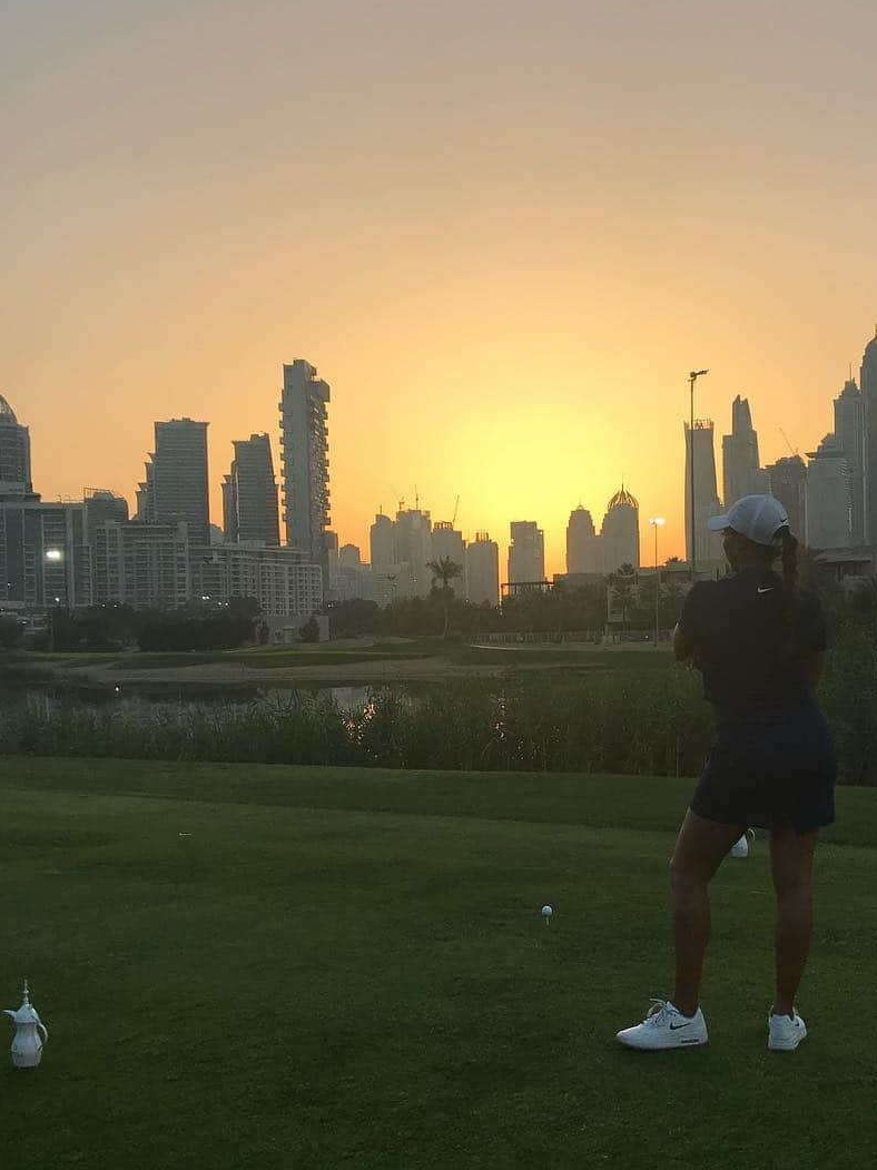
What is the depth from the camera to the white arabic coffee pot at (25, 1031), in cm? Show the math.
Edge pixels: (24, 982), (36, 1068)
Real size across the line of sight ≈ 17.6 cm
Apparent size = √((36 - 24)² + (1068 - 982)²) = 87 px
Focal length ≈ 1120 px
Depth = focal length · real size / apparent size = 1120 · 17.6 / 87 = 226.6 cm
